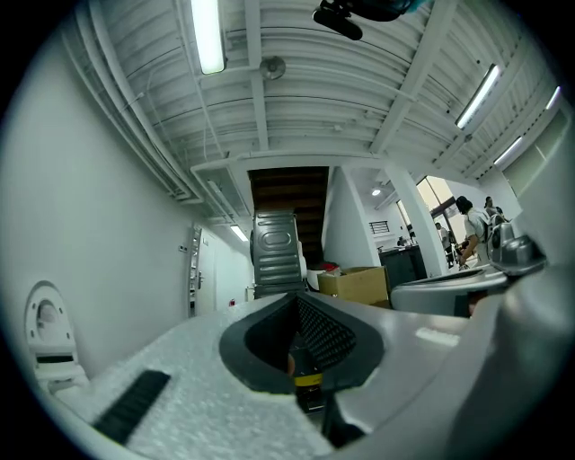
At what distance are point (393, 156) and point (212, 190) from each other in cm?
300.4

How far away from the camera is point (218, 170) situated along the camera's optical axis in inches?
73.09

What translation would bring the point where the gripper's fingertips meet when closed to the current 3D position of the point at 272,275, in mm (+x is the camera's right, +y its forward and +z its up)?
(-188, 1184, -419)

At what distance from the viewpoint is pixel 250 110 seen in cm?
119.7

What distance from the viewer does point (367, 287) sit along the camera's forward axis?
40.73 inches

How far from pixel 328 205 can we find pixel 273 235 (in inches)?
57.68

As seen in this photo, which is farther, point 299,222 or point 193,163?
point 299,222

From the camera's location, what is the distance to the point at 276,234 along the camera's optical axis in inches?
57.17

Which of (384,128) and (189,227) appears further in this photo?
(189,227)

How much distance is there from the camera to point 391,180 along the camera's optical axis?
181.1cm

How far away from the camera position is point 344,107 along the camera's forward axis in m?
1.235

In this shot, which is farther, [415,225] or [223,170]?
[223,170]

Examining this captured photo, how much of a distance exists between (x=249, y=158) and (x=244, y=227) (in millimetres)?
2165

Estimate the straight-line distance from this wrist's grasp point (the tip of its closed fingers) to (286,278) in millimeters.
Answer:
1264

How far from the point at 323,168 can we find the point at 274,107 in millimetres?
1166

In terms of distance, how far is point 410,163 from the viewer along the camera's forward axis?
1.756 metres

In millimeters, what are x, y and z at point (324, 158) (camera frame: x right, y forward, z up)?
(464, 1707, 951)

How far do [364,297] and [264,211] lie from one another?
1.339 metres

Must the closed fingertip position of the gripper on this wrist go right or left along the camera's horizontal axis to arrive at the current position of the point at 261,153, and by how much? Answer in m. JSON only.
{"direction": "left", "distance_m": 0.369}

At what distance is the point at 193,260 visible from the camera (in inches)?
85.20

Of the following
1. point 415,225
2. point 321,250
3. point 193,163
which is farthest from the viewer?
point 321,250

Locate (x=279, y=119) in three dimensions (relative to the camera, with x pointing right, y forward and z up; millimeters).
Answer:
(-131, 1347, 1293)

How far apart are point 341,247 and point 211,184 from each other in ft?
7.394

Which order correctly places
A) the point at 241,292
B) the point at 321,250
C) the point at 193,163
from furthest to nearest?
the point at 241,292, the point at 321,250, the point at 193,163

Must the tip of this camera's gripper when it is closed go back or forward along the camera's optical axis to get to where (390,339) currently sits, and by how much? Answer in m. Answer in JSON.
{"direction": "back", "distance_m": 0.062}

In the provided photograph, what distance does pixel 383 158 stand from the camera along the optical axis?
172.3cm

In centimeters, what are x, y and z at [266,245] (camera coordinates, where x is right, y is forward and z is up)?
(-25.7, 140.2, -18.8)
